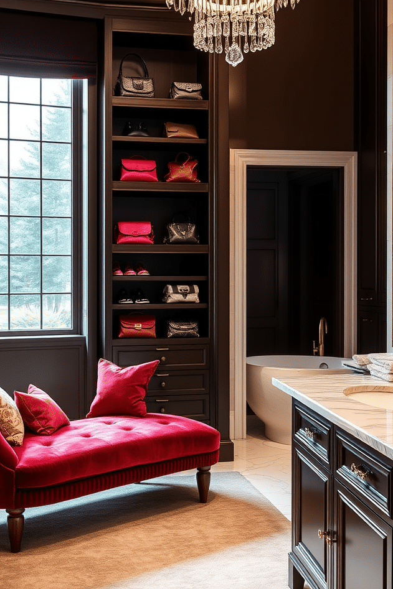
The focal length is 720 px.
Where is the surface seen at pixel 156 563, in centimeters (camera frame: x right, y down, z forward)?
(-18, 123, 323)

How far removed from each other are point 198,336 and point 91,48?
2192 millimetres

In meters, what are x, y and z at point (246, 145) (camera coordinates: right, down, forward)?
(0.37, -1.13, 5.48)

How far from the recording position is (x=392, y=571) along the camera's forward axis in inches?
78.7

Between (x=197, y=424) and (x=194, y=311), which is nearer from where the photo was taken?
(x=197, y=424)

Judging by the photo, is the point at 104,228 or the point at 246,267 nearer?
the point at 104,228

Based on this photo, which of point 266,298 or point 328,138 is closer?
point 328,138

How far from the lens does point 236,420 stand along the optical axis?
5661mm

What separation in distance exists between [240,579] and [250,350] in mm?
4034

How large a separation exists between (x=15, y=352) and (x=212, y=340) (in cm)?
141

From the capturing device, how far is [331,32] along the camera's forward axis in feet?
18.2

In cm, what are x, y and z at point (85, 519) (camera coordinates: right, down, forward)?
(-60, 121, 381)

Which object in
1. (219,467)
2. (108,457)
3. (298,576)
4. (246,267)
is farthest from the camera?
(246,267)

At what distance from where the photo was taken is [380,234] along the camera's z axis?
5.18 metres

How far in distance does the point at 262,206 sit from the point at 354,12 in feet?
6.67

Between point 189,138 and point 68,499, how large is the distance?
277 centimetres

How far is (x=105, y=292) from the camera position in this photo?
5.00 m

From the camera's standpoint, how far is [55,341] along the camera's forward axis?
5192mm

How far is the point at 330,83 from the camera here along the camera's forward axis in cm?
556

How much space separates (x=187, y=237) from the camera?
5.19 metres

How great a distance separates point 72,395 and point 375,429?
3486mm

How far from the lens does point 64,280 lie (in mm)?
5332

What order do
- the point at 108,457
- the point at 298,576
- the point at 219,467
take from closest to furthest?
the point at 298,576, the point at 108,457, the point at 219,467
